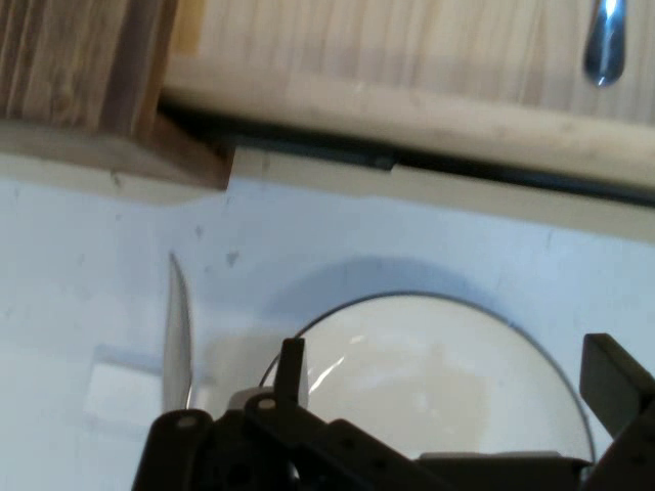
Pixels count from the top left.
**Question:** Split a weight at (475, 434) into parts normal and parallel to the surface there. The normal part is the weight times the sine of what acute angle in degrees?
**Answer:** 84

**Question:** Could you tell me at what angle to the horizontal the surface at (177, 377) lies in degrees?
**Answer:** 31

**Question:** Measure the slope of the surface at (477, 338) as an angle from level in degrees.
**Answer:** 28

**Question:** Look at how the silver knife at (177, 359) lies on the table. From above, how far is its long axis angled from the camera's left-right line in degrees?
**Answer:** 85

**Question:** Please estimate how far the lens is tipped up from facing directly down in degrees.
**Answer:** 9

